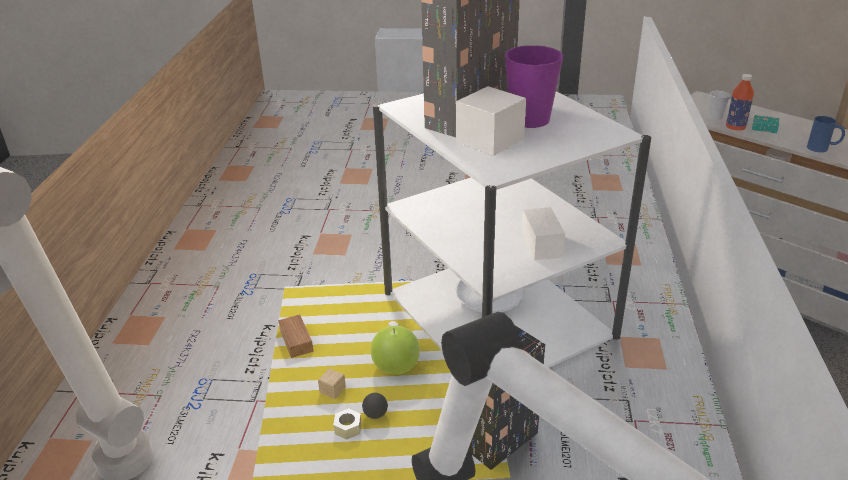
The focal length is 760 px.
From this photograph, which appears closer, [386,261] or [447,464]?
[447,464]

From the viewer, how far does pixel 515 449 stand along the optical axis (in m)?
1.118

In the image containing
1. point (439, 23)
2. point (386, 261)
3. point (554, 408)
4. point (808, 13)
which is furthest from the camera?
point (808, 13)

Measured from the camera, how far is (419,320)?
4.485 ft

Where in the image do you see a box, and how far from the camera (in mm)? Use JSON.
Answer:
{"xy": [490, 120], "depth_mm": 1051}

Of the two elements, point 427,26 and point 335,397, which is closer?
point 427,26

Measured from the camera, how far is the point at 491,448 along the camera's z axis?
1.067 m

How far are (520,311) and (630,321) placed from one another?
0.196 m

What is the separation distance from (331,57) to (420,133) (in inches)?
112.56

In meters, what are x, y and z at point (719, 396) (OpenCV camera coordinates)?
(0.503, 0.266, 1.297)

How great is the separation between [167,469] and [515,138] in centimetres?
69.8

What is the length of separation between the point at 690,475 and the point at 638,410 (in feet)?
1.860

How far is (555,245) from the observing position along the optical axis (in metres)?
1.178

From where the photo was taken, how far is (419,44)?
2.585 metres

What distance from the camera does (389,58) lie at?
103.25 inches

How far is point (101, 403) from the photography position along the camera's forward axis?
102.3 centimetres

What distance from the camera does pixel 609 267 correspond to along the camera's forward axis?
150.2 cm

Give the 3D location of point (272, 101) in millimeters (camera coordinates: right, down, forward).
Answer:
(-444, -406, 2231)
